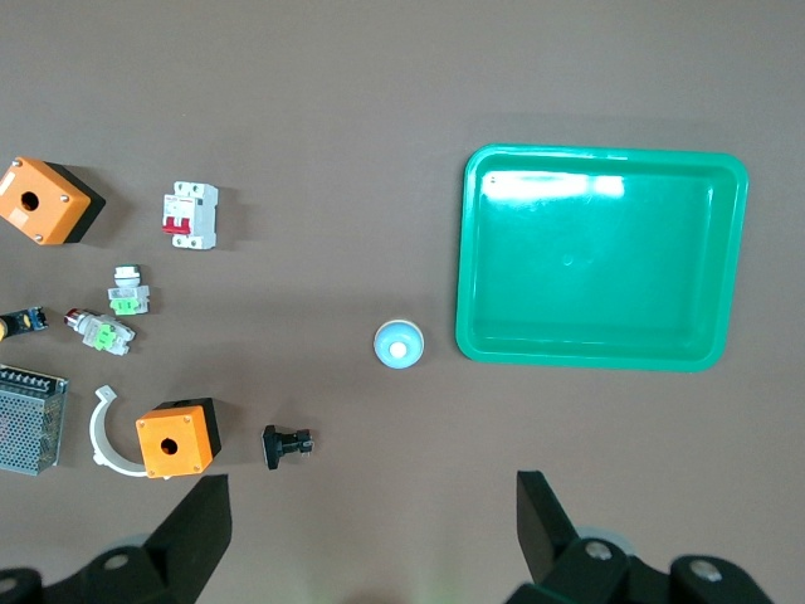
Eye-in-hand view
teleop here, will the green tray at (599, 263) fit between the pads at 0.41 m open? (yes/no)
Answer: Yes
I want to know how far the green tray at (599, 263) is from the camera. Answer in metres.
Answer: About 0.614 m
